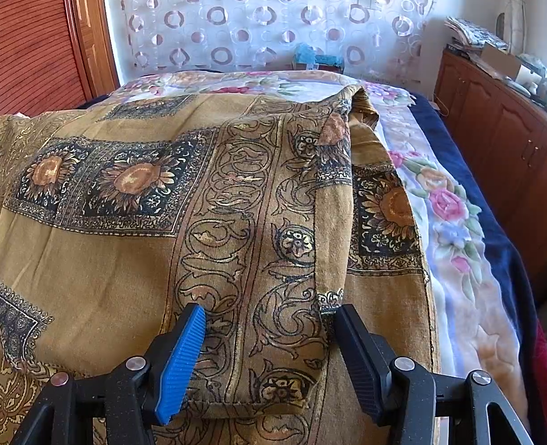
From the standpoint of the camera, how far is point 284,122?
203 millimetres

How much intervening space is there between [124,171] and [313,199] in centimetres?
13.8

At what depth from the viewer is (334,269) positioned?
12.9cm

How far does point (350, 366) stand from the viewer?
0.09 m

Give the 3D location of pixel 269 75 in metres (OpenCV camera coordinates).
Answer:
(-0.014, -0.668, 1.137)

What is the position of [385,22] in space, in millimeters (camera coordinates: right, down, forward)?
(731, -1319, 1364)

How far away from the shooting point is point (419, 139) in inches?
31.52

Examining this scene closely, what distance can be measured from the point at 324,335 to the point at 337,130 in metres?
0.14

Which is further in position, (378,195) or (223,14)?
(223,14)

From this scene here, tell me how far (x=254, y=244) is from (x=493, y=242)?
25.30 inches

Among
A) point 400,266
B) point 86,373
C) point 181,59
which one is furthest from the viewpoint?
point 181,59

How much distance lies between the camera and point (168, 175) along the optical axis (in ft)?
0.58

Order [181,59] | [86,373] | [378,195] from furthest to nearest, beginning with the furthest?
[181,59], [378,195], [86,373]

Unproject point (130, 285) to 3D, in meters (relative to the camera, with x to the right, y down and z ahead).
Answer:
(-0.077, 0.033, 0.132)

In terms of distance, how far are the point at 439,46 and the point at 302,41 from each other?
3.180 feet

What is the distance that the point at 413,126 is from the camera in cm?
86.9

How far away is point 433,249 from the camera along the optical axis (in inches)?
19.57

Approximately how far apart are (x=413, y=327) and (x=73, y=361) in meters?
0.17

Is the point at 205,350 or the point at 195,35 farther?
the point at 195,35

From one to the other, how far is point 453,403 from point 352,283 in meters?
0.09

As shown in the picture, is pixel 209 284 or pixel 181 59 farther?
pixel 181 59

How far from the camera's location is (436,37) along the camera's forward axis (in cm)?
134.8

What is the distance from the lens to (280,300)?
0.12 meters
